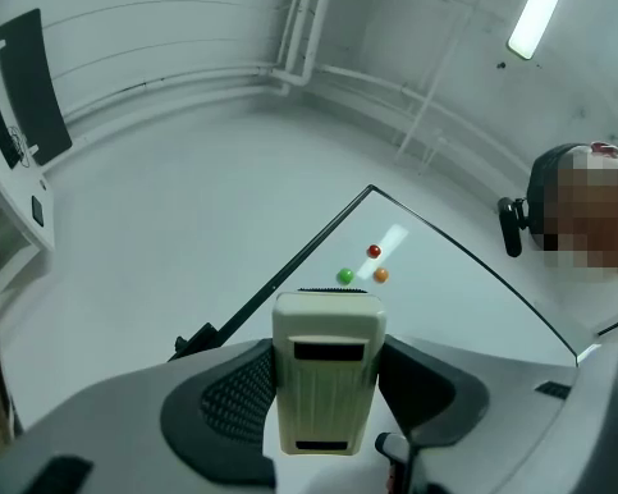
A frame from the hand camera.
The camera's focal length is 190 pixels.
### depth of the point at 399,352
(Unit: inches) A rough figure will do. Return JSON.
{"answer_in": 3}

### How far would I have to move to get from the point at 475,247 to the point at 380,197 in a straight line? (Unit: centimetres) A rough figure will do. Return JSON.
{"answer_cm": 124}

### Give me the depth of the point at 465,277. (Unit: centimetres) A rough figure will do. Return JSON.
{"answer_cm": 43}

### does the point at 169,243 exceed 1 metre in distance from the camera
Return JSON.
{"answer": false}

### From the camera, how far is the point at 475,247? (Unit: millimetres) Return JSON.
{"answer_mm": 1184}

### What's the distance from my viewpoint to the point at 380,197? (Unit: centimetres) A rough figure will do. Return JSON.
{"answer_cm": 56}

